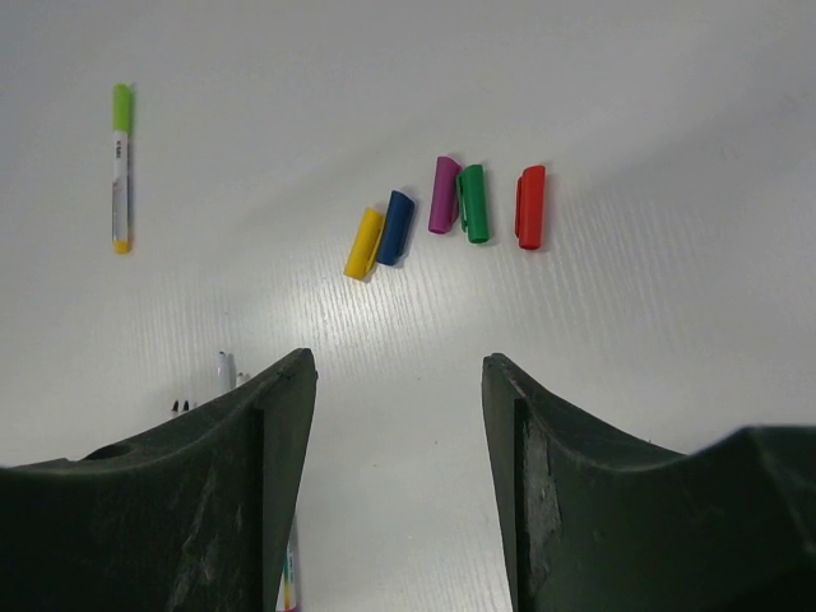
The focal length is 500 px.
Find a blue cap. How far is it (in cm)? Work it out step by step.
Pixel: (400, 207)
Edge pixels: (388, 264), (404, 195)
Span in pixels = sqrt((404 - 388)**2 + (264 - 195)**2) = 71 px
Actual span ~ 3.9 cm
Distance = focal length * actual span / span in pixels = 500 * 3.9 / 71 = 27.5 cm
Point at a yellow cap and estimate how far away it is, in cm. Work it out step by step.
Pixel: (364, 251)
Edge pixels: (355, 278), (377, 212)
Span in pixels = sqrt((377 - 355)**2 + (278 - 212)**2) = 70 px
Actual span ~ 4.0 cm
Distance = focal length * actual span / span in pixels = 500 * 4.0 / 70 = 28.6 cm
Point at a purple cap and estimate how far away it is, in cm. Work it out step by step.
Pixel: (443, 207)
Edge pixels: (441, 234), (451, 159)
Span in pixels = sqrt((451 - 441)**2 + (234 - 159)**2) = 76 px
Actual span ~ 4.1 cm
Distance = focal length * actual span / span in pixels = 500 * 4.1 / 76 = 27.0 cm
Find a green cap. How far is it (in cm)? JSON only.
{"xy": [123, 94], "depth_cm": 39.8}
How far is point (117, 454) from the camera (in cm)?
7.5
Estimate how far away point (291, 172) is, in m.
0.326
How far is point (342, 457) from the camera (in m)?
0.279
